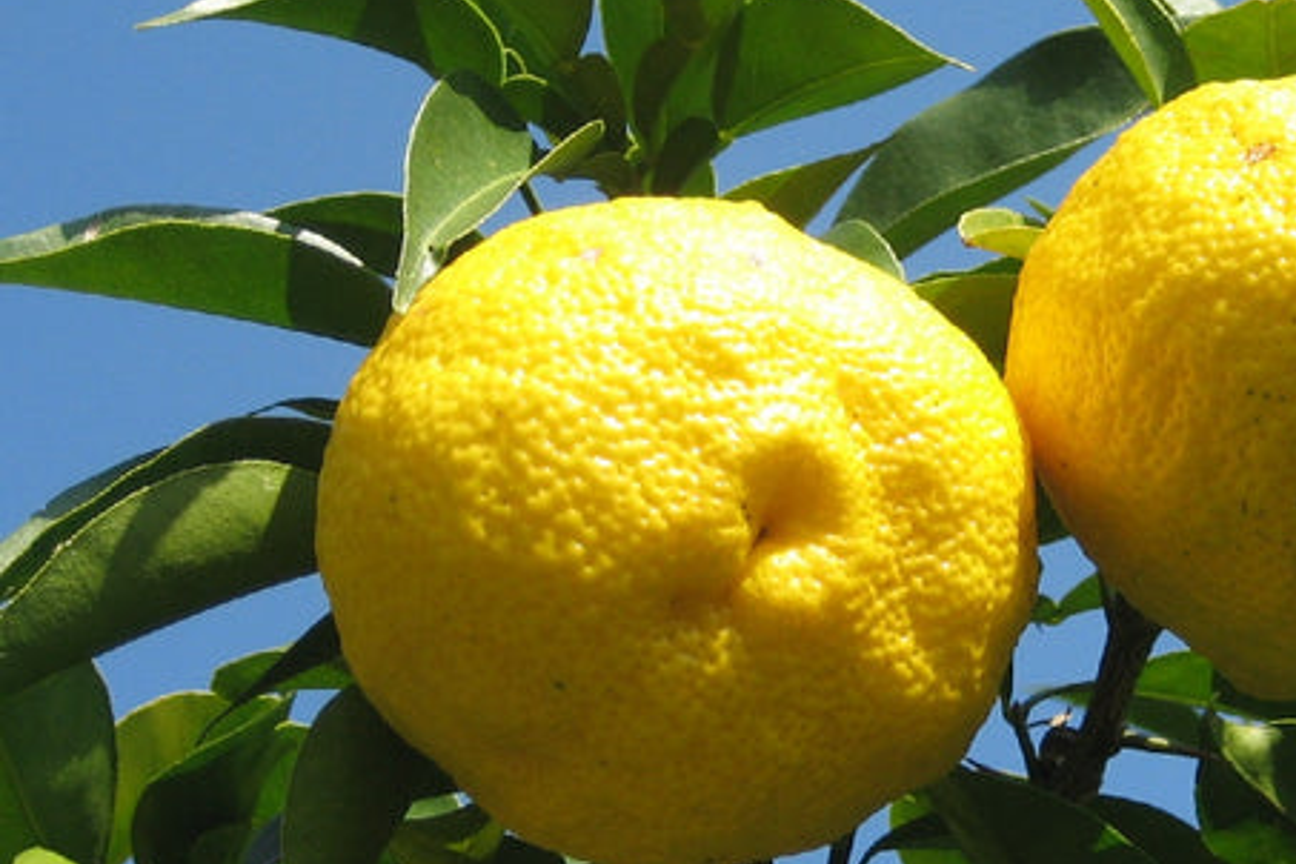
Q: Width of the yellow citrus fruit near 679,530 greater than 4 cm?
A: yes
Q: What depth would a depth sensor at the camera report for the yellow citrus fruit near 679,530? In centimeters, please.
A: 40.3
